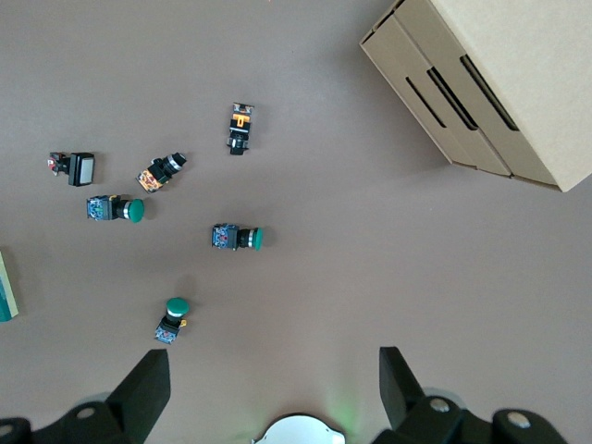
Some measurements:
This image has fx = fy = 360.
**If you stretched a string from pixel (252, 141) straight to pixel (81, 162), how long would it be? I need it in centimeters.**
25.9 cm.

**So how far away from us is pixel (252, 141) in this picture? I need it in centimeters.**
56.5 cm.

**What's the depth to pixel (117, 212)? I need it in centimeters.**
56.2 cm.

